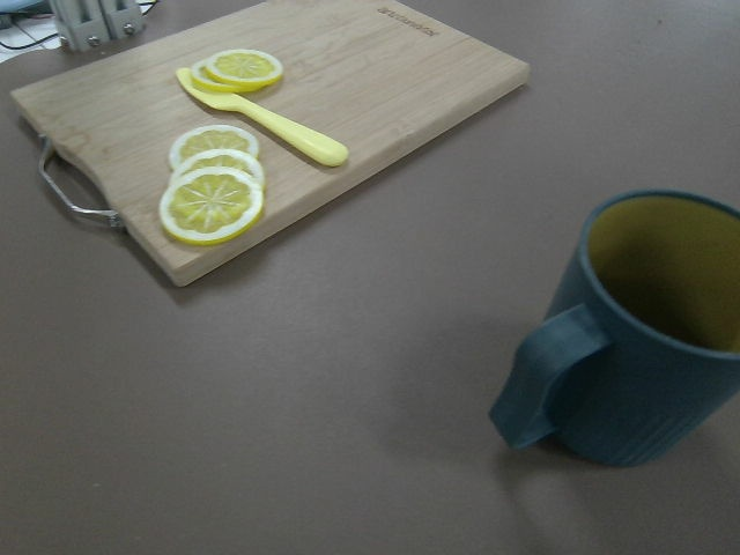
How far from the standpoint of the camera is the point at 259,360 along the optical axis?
0.901 feet

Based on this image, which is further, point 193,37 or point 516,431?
point 193,37

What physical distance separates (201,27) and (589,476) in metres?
0.46

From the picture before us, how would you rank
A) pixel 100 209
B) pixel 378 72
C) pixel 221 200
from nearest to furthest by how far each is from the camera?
1. pixel 221 200
2. pixel 100 209
3. pixel 378 72

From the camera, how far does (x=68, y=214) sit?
13.36 inches

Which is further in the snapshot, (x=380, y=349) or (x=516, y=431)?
(x=380, y=349)

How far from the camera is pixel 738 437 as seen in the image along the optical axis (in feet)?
0.83

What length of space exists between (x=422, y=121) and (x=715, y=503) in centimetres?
28.2

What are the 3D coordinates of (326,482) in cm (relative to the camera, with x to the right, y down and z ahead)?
(-1.9, 8.8, 23.5)

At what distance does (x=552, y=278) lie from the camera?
31.5 cm

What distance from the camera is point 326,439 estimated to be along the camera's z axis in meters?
0.25

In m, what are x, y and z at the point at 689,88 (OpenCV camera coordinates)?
(0.270, -0.163, 0.452)

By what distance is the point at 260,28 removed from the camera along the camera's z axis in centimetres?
46.8

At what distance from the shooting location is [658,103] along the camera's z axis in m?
0.44

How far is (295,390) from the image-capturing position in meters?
0.26

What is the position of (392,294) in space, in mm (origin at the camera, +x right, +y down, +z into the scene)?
(12, 8, 304)

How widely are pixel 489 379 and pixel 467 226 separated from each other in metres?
0.11

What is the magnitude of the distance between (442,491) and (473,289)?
0.385ft

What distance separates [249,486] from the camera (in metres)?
0.23

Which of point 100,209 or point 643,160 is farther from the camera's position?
point 643,160

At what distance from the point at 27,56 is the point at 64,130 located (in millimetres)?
149

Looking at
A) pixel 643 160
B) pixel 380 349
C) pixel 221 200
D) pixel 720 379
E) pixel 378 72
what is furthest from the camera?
pixel 378 72
